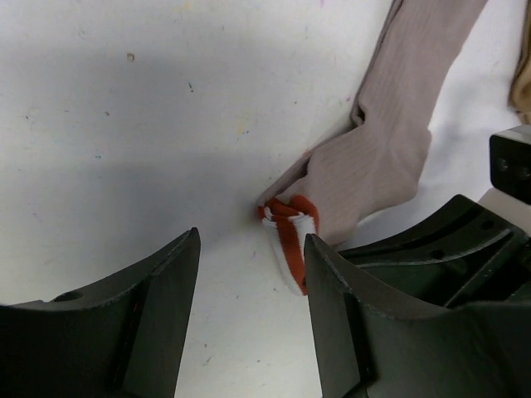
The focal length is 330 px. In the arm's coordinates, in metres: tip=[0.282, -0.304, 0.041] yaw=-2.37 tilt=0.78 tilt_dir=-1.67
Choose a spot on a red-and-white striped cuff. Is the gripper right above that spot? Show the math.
Red-and-white striped cuff: at (288, 223)
Spot straight below the gripper: (219, 216)
Gap right in the picture ≈ 0.030 m
Gap up in the picture ≈ -0.005 m
Picture right, in the arm's axes = (cos(yaw), sin(yaw)) = (cos(-2.37), sin(-2.37)) = (-0.717, -0.697)
Picture up, in the arm's axes = (-sin(yaw), cos(yaw)) = (0.697, -0.717)
Move = gap right * picture right + gap up * picture up = 0.030 * (-0.717, -0.697) + (-0.005) * (0.697, -0.717) = (-0.025, -0.017) m
New position = tip + move = (0.282, -0.304) + (-0.025, -0.017) = (0.257, -0.321) m
Length of the move = sqrt((-0.025)^2 + (-0.017)^2) = 0.030 m
Lined up (within 0.02 m)? 0.030 >= 0.02, so no
